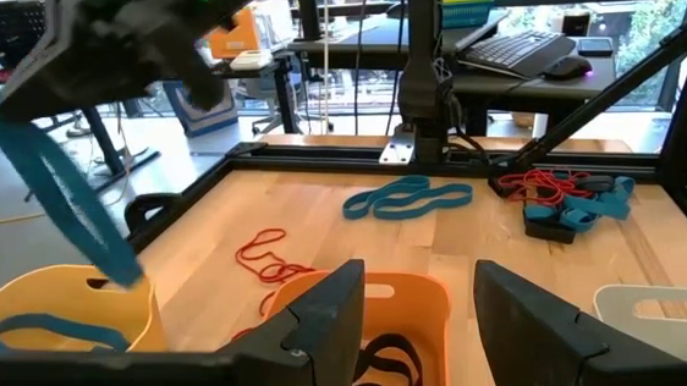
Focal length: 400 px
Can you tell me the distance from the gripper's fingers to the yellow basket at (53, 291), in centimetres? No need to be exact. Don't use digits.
forty-two centimetres
